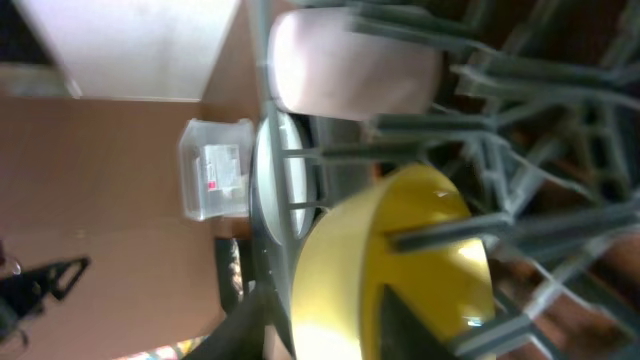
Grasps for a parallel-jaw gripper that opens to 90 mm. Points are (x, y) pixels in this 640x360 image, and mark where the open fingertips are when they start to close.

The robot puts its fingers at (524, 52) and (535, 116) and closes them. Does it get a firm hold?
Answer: Yes

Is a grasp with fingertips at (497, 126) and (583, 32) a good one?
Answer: Yes

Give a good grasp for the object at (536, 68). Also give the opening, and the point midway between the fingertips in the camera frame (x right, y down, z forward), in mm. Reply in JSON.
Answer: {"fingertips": [[523, 39], [547, 126]], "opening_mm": 33, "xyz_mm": [76, -34, 113]}

